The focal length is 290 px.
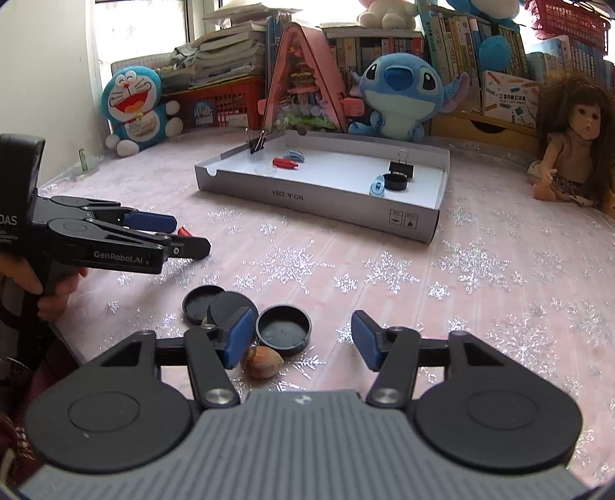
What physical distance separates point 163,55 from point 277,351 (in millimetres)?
959

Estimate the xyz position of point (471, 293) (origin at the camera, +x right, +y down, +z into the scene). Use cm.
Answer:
(12.8, 3.6, 19.1)

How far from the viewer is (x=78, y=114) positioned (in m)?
0.503

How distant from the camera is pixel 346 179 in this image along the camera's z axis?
0.367 m

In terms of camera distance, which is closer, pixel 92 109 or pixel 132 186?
pixel 132 186

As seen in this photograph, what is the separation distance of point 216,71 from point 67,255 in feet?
2.064

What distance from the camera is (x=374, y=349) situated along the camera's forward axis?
0.312ft

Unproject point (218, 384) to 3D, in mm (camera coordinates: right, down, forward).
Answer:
(-21, 34, 61)

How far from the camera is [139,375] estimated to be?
2.26 inches

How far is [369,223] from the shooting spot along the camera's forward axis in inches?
10.51

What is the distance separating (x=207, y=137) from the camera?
0.647 m

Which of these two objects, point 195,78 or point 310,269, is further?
point 195,78

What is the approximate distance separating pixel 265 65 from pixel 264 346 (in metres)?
0.637

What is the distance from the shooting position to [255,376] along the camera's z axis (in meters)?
0.145

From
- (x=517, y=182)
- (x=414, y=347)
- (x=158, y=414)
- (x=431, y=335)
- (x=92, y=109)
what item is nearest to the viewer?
(x=158, y=414)

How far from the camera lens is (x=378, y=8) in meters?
0.462

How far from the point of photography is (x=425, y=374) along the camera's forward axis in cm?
13.9

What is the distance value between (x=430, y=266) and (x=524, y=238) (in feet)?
0.449

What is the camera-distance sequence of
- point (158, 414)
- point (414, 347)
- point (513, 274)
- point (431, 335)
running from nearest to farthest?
point (158, 414)
point (414, 347)
point (431, 335)
point (513, 274)

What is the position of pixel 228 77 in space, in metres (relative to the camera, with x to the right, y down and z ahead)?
(-0.179, -0.394, 0.572)

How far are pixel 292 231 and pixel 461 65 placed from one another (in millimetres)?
527

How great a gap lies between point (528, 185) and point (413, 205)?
310 millimetres
